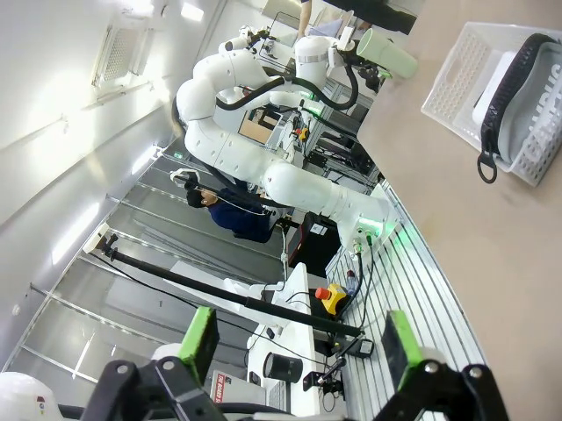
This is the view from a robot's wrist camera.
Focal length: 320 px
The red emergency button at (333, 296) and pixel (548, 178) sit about 2.5 feet from each other.
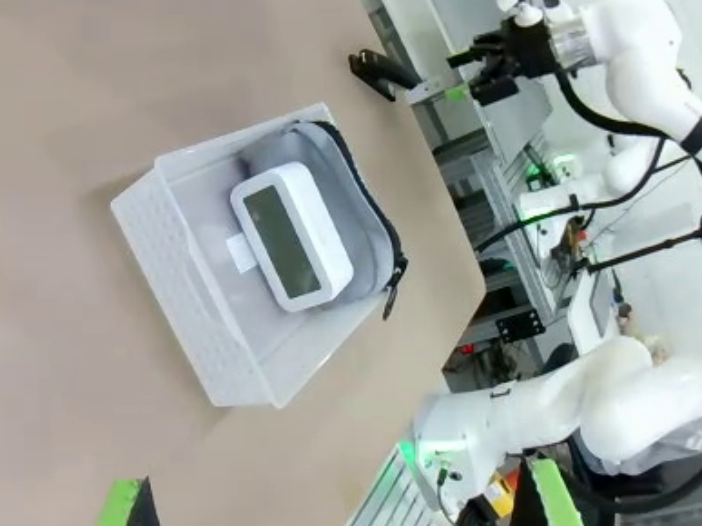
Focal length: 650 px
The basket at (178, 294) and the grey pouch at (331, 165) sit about 0.7 feet from each other.
